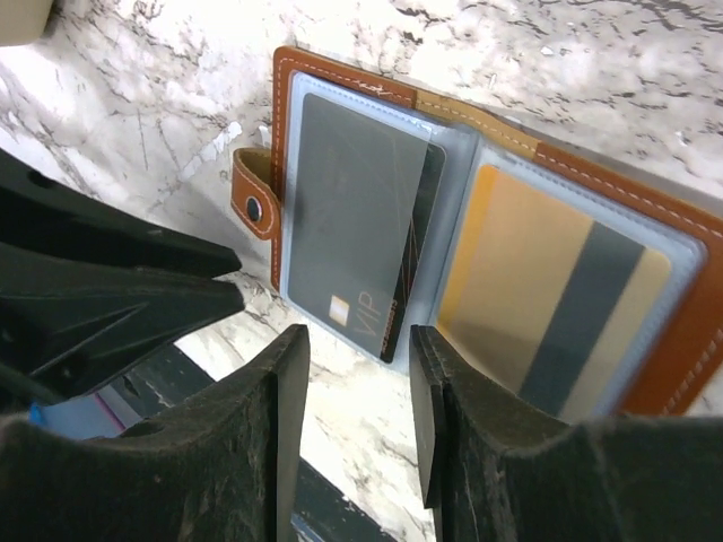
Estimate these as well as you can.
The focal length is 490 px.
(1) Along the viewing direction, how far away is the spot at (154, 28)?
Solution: I'd estimate 214 mm.
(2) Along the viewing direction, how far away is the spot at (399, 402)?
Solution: I'd estimate 206 mm.
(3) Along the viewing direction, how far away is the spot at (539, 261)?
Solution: I'd estimate 128 mm.
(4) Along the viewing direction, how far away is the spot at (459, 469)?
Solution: I'd estimate 68 mm.
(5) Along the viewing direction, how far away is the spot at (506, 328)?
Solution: I'd estimate 141 mm.
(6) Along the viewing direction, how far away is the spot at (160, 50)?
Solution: I'd estimate 217 mm.
